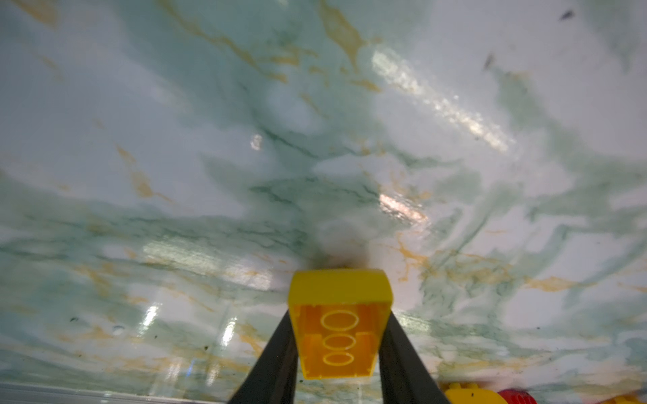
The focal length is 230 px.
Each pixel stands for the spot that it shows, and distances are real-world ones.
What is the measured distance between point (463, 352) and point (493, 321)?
0.137ft

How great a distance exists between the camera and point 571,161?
0.234ft

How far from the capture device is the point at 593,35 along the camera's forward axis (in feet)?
0.17

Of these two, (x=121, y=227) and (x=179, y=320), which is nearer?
(x=121, y=227)

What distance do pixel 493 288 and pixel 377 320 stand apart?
0.231 feet

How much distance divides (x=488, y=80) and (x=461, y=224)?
0.158 ft

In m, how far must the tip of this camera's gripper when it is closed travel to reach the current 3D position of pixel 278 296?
0.03

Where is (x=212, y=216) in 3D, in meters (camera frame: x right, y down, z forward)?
(-0.044, 0.010, 0.078)

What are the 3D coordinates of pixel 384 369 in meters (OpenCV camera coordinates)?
(0.016, 0.060, 0.080)

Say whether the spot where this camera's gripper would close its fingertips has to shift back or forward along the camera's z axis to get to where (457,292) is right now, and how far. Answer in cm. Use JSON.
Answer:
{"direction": "forward", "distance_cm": 1.8}

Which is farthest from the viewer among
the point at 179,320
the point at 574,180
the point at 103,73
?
the point at 179,320

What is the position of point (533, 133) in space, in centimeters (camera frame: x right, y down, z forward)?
(5.7, -1.4, 6.6)

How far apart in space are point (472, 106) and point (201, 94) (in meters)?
0.07

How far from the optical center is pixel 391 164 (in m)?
0.07

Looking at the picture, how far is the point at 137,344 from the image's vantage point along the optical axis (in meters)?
0.13

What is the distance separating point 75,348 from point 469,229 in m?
0.22

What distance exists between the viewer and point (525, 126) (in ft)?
0.21

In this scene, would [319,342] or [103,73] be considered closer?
[103,73]

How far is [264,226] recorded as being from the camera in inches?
3.23

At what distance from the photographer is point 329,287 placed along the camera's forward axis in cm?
7.4

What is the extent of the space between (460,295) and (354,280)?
0.07m

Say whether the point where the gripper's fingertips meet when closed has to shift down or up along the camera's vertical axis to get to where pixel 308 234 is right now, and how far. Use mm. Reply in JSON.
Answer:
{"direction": "up", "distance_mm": 34}

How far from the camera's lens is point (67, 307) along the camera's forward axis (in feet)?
0.35

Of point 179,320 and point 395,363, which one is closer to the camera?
point 395,363

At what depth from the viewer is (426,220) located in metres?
0.08

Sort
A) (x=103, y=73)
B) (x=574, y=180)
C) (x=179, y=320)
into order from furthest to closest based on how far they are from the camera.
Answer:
(x=179, y=320), (x=574, y=180), (x=103, y=73)

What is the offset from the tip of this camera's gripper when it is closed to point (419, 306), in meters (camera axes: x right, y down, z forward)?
(0.044, 0.008, 0.025)
